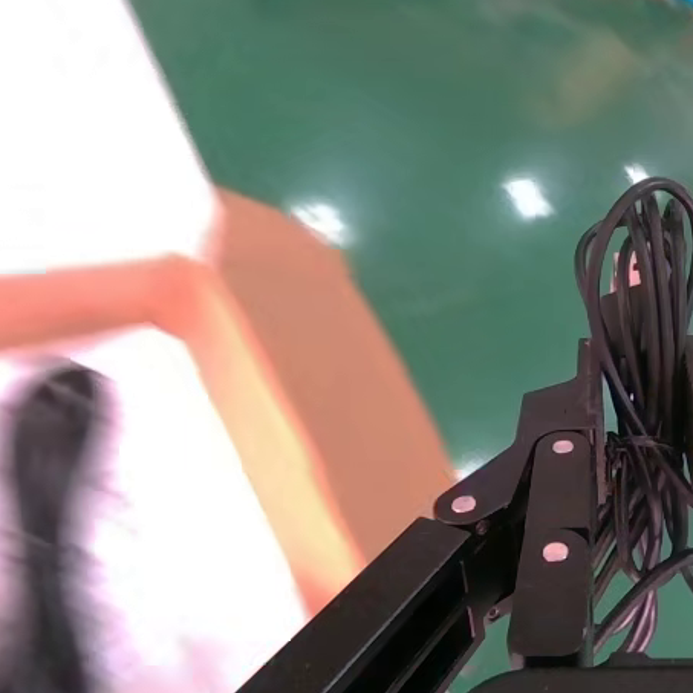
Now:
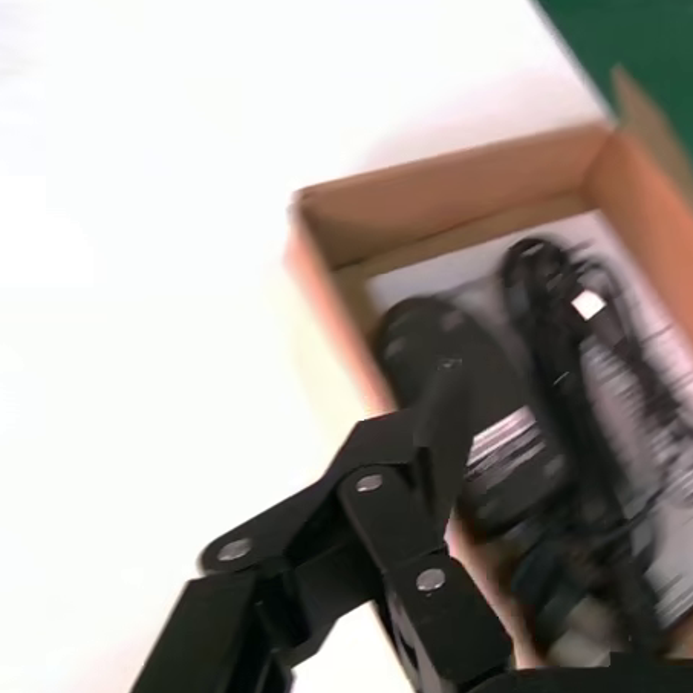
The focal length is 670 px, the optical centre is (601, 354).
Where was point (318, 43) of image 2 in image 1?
out of view
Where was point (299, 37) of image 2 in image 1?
out of view
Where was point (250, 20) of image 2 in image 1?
out of view
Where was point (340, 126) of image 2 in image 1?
out of view
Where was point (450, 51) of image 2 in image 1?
out of view
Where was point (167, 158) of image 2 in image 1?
out of view
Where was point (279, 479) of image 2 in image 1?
out of view
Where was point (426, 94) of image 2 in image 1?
out of view
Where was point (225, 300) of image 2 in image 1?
out of view
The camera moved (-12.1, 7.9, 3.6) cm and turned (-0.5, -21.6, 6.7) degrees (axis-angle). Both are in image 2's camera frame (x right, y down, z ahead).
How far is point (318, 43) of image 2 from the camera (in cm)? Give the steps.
Same point in image 1: out of view, so can't triangulate
Estimated depth ≈ 37.1 cm
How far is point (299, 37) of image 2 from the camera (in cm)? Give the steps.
Same point in image 1: out of view, so can't triangulate
Estimated depth ≈ 36.7 cm
